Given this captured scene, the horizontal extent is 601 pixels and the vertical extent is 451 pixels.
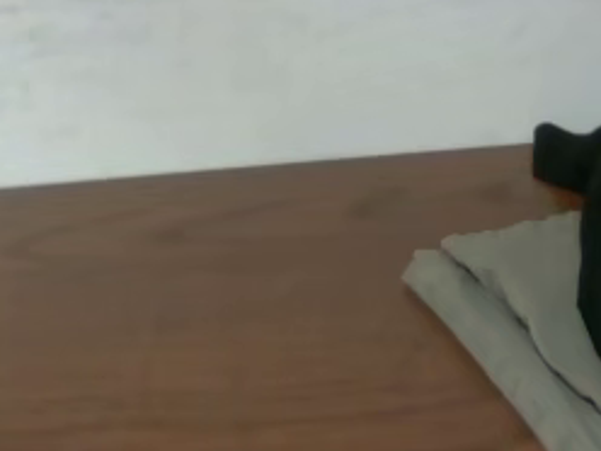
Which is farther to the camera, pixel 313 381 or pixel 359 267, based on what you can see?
pixel 359 267

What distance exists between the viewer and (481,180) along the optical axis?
55.6 cm

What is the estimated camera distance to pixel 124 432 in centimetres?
36.6

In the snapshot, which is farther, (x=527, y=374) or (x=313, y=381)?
(x=313, y=381)

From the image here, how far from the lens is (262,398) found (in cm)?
37.5

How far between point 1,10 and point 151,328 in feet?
0.93

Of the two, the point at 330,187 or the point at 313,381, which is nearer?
the point at 313,381

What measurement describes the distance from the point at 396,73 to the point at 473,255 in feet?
0.64

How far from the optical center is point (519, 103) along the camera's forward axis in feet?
1.91

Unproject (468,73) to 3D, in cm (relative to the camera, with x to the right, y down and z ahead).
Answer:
(12.3, -11.0, 57.3)

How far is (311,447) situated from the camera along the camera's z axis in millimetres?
343

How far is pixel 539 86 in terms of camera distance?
0.57m

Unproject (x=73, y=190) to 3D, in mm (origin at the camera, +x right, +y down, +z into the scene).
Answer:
(-176, -27, 623)

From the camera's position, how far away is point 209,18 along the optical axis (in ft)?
1.86

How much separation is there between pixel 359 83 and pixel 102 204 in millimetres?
210

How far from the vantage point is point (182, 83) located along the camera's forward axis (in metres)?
0.59

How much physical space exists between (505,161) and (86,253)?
1.003 feet

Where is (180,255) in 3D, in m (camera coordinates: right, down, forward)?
(-0.077, 0.020, 0.511)

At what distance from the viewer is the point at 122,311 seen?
460 mm

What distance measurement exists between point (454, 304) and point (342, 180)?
19.5cm

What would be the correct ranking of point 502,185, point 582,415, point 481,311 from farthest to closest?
point 502,185
point 481,311
point 582,415

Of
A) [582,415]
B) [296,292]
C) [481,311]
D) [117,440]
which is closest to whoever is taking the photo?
[582,415]

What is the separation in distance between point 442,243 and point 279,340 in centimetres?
10.8
